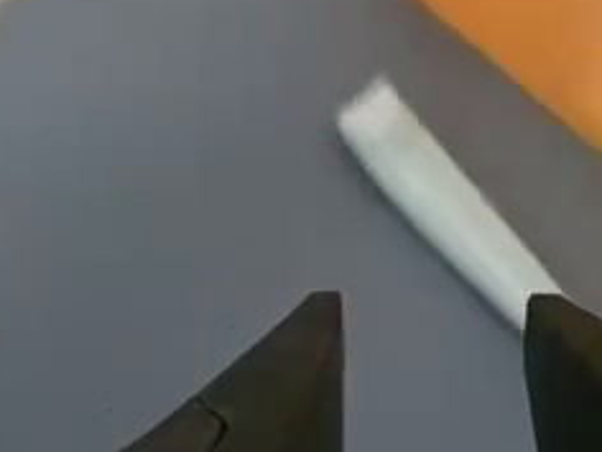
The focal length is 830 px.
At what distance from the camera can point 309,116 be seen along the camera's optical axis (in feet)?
0.583

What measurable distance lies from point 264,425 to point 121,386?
0.101m

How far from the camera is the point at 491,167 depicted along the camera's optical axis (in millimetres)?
179

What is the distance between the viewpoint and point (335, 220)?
0.174m

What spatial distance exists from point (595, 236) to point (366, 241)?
5.1 cm

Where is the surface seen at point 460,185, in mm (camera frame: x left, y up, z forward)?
(-33, 9, 170)

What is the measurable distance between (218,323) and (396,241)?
0.040 meters

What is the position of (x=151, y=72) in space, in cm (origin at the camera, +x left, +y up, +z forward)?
(3.1, 3.3, 17.7)

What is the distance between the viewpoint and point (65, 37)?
0.579 feet

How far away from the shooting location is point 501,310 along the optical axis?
170 millimetres

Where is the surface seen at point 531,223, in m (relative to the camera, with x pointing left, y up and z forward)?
(-0.050, 0.001, 0.177)

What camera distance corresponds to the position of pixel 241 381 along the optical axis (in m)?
0.080

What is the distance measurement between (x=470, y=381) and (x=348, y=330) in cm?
2.7

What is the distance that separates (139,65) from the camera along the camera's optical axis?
0.581ft

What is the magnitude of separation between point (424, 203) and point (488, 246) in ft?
0.052

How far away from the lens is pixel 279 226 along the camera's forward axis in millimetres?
173

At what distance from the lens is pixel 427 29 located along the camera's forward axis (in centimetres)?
18.3

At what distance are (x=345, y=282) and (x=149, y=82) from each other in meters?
0.059
